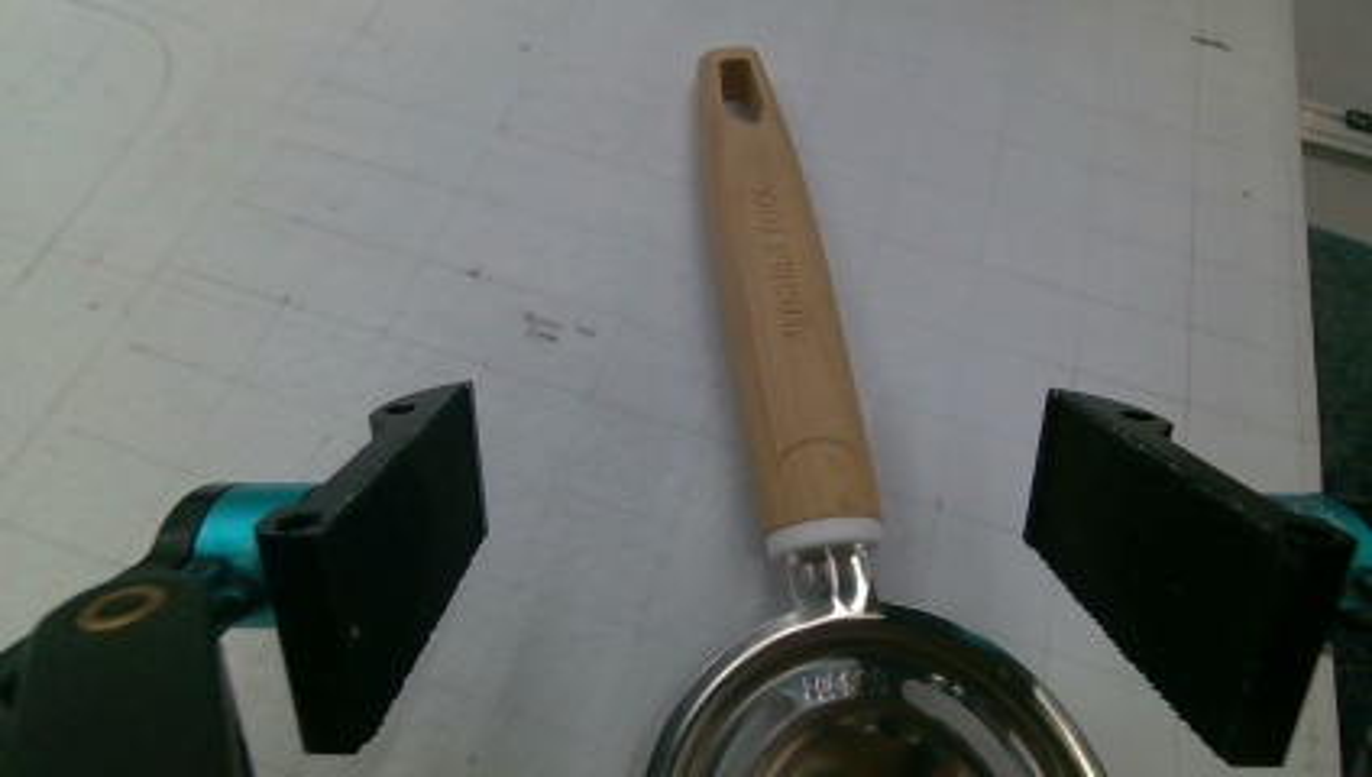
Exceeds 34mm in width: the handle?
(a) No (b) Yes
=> a
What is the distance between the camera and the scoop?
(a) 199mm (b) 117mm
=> b
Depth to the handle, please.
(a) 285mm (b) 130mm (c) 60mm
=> b
